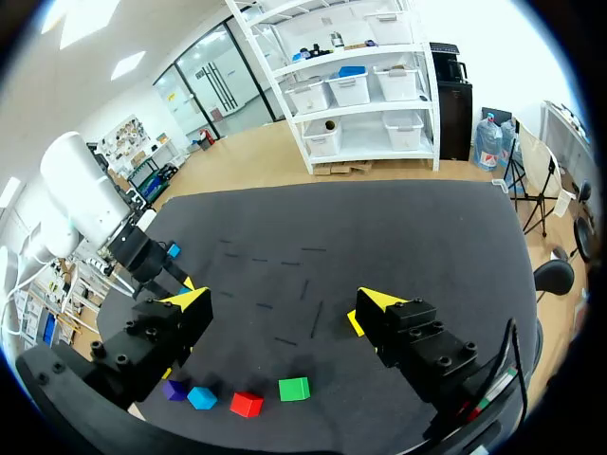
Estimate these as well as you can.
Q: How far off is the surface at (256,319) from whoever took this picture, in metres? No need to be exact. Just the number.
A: 0.29
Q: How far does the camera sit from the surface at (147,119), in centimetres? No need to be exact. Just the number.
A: 338
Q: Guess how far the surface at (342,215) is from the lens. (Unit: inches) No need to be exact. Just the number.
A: 15
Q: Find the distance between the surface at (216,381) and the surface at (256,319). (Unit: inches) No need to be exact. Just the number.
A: 5
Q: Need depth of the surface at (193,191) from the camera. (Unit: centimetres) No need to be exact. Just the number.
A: 279
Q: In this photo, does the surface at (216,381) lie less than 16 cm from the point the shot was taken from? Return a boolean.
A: false
